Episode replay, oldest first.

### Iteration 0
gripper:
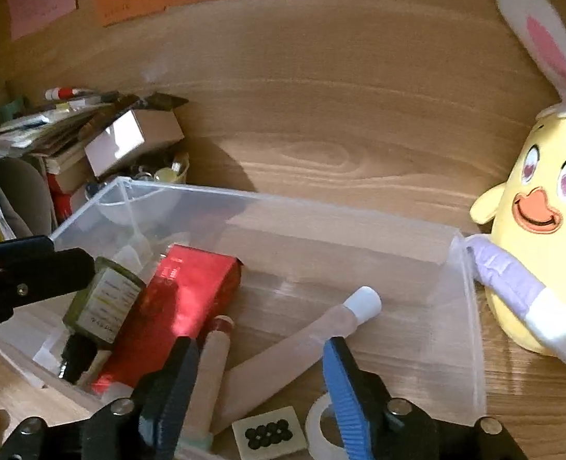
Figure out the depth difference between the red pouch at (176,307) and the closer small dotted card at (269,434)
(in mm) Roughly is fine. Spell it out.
Sixty-two millimetres.

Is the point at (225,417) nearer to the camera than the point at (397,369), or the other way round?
The point at (225,417).

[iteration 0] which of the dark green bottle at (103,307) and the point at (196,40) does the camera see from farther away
The point at (196,40).


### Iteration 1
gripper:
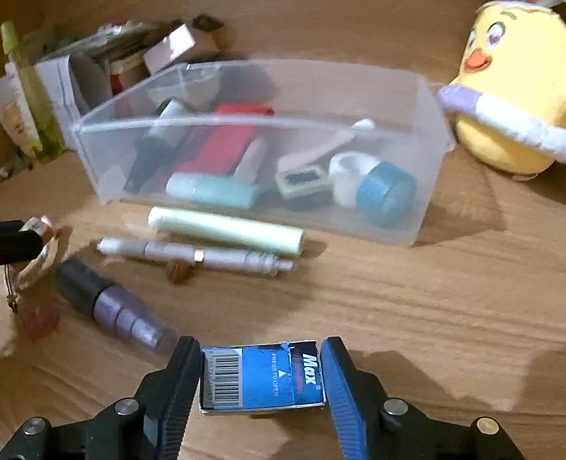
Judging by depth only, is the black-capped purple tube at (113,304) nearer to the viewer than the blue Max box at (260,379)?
No.

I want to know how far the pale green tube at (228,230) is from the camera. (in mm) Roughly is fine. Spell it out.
One hundred ninety-two millimetres.

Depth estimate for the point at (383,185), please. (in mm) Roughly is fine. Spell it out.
One hundred sixty-nine millimetres.


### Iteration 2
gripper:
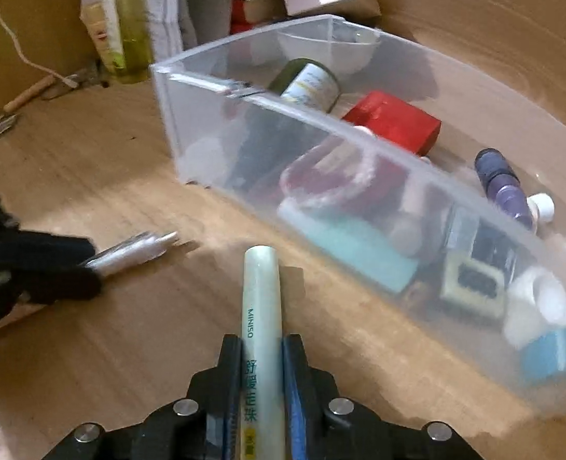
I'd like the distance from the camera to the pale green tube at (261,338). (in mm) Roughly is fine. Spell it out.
One hundred thirteen millimetres.

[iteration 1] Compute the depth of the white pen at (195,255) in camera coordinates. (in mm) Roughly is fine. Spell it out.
One hundred eighty-one millimetres.

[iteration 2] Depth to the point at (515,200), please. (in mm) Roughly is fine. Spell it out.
One hundred forty-one millimetres.

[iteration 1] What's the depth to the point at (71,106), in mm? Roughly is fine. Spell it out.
Three hundred one millimetres.

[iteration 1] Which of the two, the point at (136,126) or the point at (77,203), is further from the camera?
The point at (77,203).

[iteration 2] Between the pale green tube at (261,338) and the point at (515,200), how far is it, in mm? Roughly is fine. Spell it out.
One hundred fifty-one millimetres.

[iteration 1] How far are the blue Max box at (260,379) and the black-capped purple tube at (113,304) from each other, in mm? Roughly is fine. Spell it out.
Eighty-four millimetres.

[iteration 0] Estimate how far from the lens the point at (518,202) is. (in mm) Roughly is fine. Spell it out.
One hundred seventy-five millimetres.

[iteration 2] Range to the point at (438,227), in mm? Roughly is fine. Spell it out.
Ninety-four millimetres.

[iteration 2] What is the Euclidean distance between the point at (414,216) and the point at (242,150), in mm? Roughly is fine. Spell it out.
Seventy-eight millimetres.

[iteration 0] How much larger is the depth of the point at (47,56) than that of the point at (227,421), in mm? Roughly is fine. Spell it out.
One hundred thirty-three millimetres.

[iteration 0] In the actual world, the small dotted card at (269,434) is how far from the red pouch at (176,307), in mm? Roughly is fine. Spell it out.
One hundred four millimetres.

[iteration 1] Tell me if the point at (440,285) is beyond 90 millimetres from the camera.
Yes.

